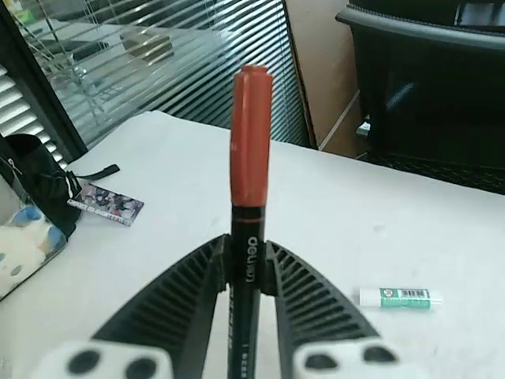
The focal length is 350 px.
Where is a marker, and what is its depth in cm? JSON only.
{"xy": [249, 146], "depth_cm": 11.9}
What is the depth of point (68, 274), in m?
0.49
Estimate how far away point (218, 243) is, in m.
0.13
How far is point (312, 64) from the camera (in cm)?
117.8
